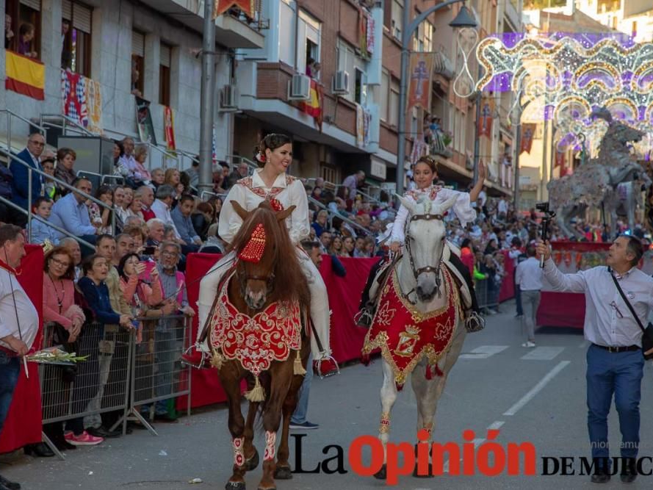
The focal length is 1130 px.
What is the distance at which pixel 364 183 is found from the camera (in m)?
35.7

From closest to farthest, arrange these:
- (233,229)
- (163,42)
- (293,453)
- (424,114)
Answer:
1. (233,229)
2. (293,453)
3. (163,42)
4. (424,114)

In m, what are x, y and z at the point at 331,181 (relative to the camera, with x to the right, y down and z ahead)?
(0.17, -2.08, 36.66)

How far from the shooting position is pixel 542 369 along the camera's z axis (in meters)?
17.5

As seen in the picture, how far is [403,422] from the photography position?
1218cm

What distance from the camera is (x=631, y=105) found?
97.0 ft

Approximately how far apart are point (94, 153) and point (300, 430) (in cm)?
728

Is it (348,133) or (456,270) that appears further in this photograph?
(348,133)

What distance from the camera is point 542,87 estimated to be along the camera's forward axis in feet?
94.9

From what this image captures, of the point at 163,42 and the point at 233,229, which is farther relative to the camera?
the point at 163,42

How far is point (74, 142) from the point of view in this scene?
56.8 ft

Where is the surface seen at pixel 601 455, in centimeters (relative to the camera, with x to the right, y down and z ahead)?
(219, 168, 899)

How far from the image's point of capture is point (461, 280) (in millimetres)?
9740

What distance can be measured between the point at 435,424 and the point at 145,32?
1510 cm

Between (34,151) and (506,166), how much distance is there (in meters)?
57.0

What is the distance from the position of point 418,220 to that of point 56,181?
6.15m

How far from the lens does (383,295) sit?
9529mm

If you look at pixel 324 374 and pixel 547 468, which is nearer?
pixel 547 468

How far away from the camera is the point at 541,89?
29061 millimetres

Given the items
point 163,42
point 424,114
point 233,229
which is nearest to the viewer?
point 233,229

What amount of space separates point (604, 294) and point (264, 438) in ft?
12.2

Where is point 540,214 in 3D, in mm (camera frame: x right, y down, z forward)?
(10690, -1506, 56462)

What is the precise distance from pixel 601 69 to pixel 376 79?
11.3 m
